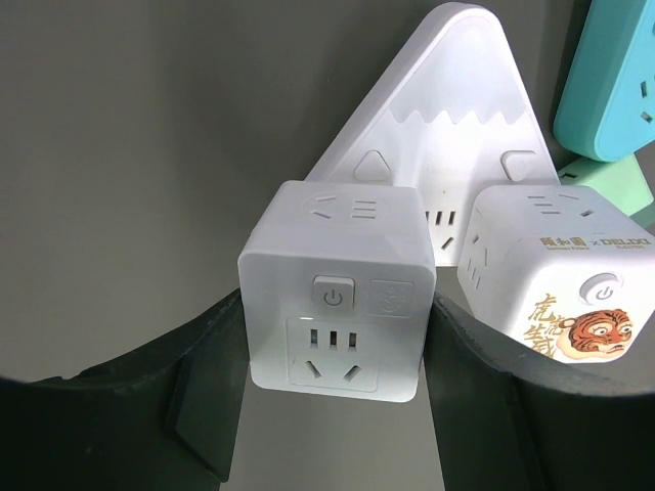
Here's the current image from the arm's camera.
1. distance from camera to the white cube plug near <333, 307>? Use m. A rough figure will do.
0.12m.
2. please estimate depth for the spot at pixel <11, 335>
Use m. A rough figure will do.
0.23m.
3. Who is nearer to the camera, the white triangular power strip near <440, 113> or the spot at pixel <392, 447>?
The white triangular power strip near <440, 113>.
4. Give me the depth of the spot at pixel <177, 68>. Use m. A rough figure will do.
0.19m.
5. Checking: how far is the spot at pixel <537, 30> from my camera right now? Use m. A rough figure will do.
0.19m.
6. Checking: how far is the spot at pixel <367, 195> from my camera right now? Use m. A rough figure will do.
0.14m.
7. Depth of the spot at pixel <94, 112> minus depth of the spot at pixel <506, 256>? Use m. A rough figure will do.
0.05m.
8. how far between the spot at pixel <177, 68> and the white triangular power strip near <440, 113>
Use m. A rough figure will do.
0.12m.
